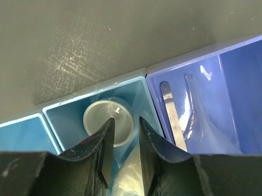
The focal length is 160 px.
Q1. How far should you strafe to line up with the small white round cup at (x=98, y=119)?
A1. Left: 2.7 cm

